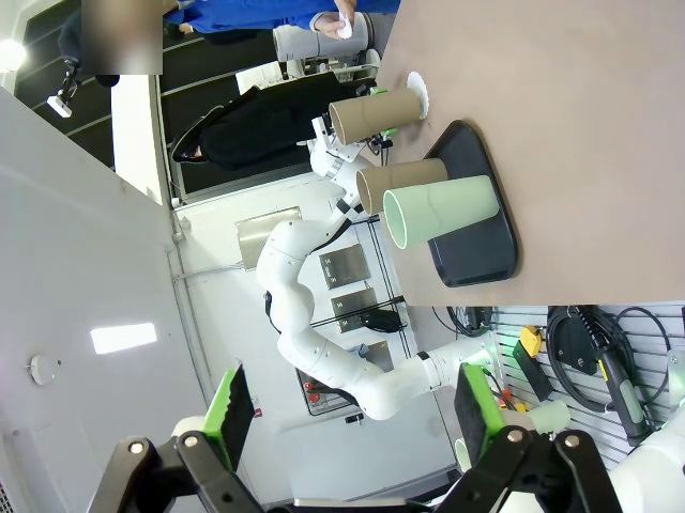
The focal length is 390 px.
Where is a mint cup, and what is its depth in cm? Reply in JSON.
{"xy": [422, 213], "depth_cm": 51.1}
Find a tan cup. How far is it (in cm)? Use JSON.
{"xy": [362, 117], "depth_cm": 66.6}
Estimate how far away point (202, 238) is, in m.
4.293
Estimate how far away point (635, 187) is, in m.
0.289
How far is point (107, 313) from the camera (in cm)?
233.3
